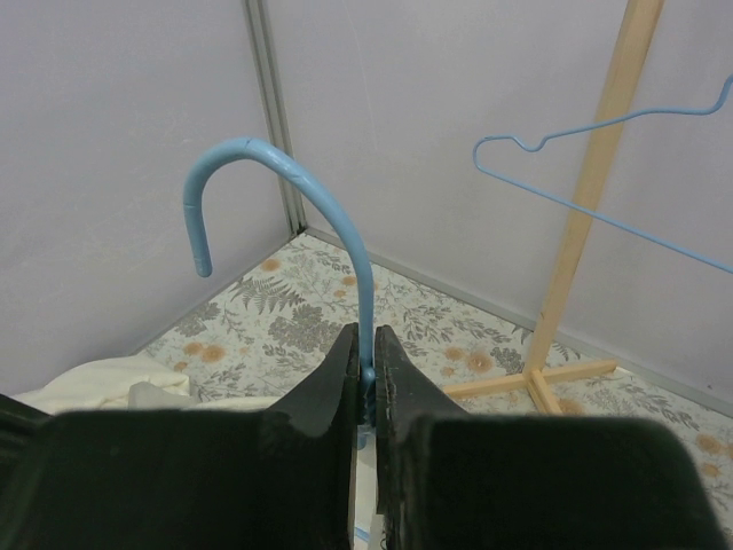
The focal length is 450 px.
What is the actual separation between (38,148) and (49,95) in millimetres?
70

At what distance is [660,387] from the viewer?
2.189ft

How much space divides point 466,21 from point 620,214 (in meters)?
0.324

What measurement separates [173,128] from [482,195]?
1.681ft

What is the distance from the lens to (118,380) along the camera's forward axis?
65.3 centimetres

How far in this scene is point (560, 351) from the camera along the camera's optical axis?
0.731m

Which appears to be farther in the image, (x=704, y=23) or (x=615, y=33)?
(x=615, y=33)

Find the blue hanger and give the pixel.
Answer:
[286,172]

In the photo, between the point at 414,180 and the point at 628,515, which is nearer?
the point at 628,515

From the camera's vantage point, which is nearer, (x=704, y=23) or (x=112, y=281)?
(x=704, y=23)

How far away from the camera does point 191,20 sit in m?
0.684

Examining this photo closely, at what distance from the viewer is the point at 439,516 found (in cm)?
3.1

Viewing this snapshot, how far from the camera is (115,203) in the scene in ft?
2.284

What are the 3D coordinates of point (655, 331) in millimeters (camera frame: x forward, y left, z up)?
(663, -426, -77)

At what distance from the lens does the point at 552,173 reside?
62.0 cm

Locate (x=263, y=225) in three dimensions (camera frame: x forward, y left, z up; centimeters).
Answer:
(97.5, 23.2, 11.9)

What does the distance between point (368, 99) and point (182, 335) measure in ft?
1.703

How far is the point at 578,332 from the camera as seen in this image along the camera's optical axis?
749 millimetres
